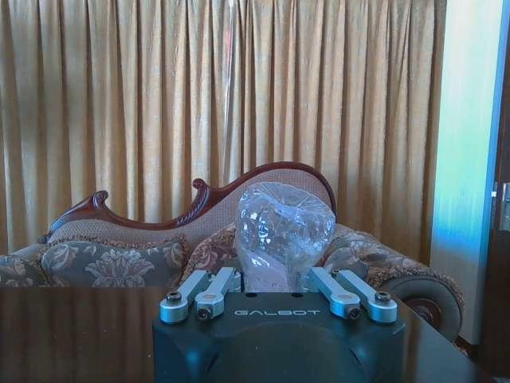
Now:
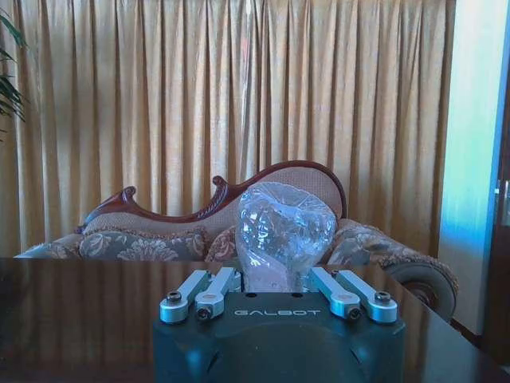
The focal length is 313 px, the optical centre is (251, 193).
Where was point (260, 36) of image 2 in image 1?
[243, 29]
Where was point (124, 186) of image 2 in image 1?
[97, 189]
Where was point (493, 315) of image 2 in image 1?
[491, 324]
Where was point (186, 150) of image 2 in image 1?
[165, 150]
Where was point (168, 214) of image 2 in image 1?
[146, 220]
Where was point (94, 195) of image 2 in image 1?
[64, 200]
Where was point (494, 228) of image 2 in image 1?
[491, 233]
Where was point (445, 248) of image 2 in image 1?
[437, 253]
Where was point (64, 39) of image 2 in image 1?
[28, 28]
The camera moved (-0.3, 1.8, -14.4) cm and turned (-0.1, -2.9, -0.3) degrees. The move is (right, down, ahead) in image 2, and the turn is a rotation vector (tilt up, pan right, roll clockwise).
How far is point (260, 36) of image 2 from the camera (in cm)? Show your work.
Match in image 1: (243, 29)
Lens distortion: small
With the camera's turn undone = (243, 29) rotated by (0.1, 2.9, 0.3) degrees = (260, 28)
Shift in y = 28 - 36 = -8 px, too small to triangulate
Depth by eye ≈ 239.9 cm
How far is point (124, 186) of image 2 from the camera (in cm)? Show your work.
Match in image 1: (97, 189)
Lens distortion: small
With the camera's turn undone = (97, 189) rotated by (0.1, 2.9, 0.3) degrees = (116, 188)
Shift in x = 116 - 124 = -8 px, too small to triangulate
Depth by eye ≈ 248.9 cm
